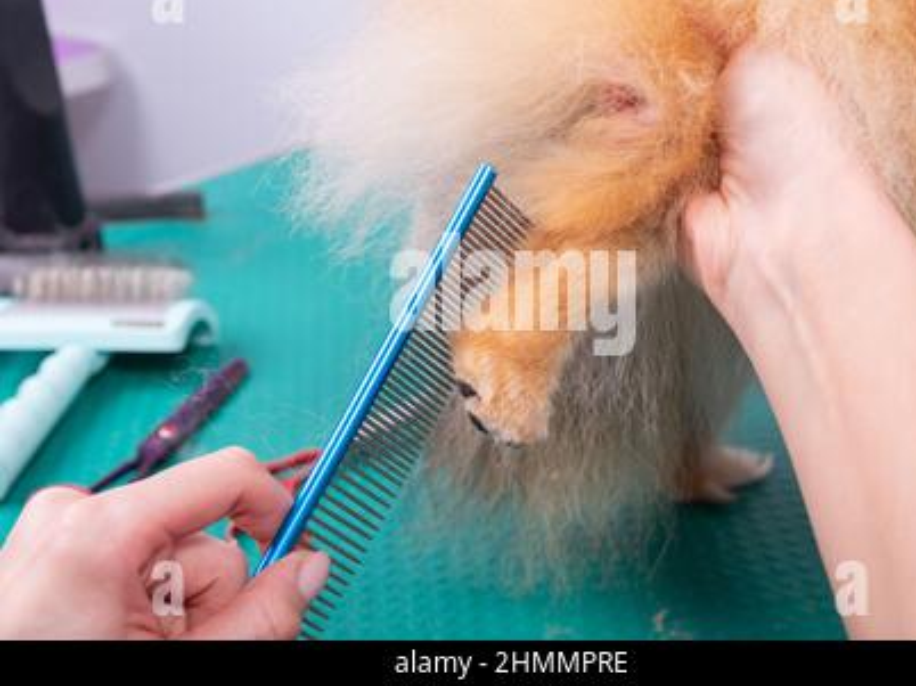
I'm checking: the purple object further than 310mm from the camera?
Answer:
yes
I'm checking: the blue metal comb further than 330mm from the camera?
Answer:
yes
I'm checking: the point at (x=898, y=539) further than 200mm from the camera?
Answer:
yes
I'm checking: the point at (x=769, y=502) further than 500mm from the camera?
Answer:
yes
